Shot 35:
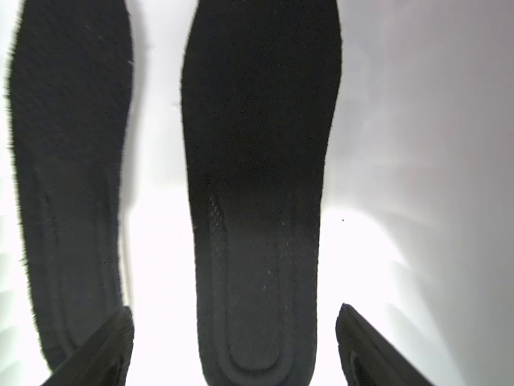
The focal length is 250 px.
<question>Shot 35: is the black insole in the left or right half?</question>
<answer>Left</answer>
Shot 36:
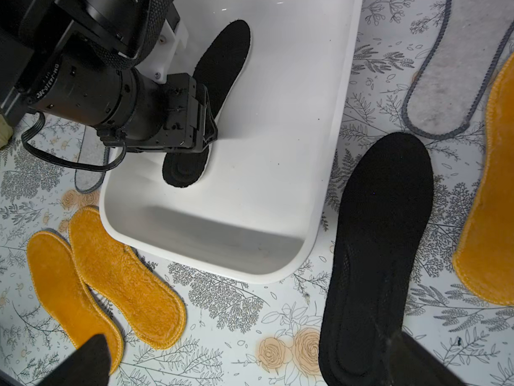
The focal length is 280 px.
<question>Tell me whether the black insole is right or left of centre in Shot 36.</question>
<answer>Right</answer>
